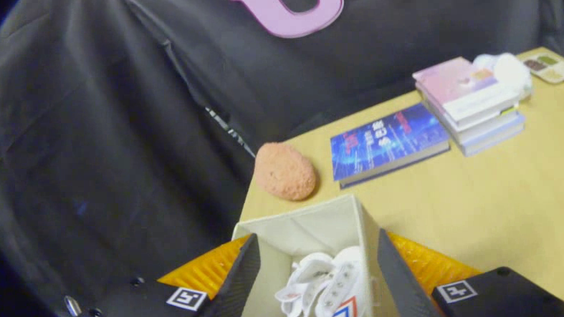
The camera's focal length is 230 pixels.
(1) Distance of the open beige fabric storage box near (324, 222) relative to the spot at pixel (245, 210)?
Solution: 0.400m
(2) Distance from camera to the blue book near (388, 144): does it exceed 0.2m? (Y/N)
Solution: Y
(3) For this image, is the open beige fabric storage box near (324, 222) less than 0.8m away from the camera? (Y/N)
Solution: Y
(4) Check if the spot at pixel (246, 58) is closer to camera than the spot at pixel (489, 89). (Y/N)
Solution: N
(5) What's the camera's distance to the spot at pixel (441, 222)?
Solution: 0.322m
